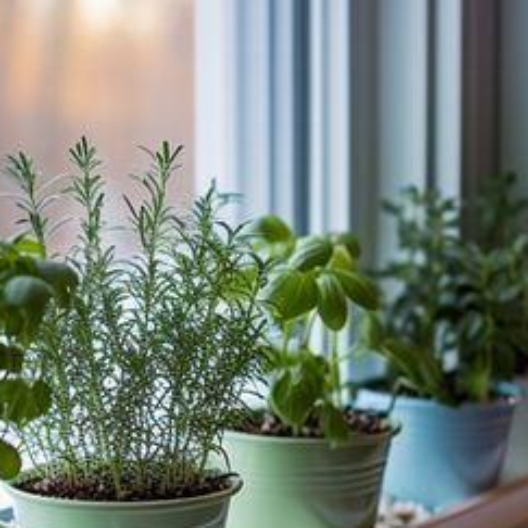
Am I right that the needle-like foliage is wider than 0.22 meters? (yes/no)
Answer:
No.
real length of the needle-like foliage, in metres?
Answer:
0.20 meters.
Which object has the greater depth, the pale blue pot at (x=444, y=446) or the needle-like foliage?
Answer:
The pale blue pot.
